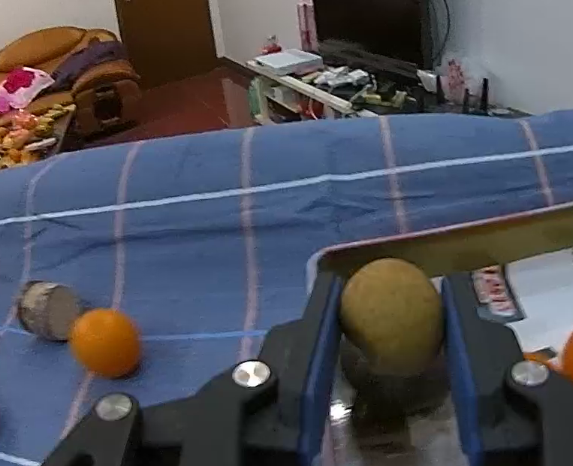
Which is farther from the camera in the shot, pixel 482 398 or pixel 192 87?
pixel 192 87

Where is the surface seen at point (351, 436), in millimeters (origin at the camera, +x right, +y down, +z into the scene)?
(23, 85, 178)

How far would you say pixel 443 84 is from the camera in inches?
51.74

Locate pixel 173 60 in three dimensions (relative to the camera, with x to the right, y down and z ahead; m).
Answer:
(-1.147, -1.592, 4.124)

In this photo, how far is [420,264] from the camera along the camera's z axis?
8.82 inches

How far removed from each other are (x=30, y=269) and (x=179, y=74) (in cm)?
428.9

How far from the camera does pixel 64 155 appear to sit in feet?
1.119

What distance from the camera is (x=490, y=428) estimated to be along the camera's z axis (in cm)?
6.7

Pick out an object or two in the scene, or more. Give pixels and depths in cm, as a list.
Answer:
- kiwi (391, 315): 10.2 cm
- cloth (224, 214): 28.0 cm

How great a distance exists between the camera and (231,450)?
0.065 metres

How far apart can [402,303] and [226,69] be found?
4519mm

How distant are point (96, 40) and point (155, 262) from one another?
373.4 centimetres

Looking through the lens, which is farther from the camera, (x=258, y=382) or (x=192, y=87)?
(x=192, y=87)

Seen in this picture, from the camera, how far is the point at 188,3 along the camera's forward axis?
3.933 m

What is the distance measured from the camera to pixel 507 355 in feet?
0.264

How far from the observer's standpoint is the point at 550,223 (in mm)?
212

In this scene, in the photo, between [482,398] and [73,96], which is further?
[73,96]

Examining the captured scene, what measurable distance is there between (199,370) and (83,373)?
72 millimetres
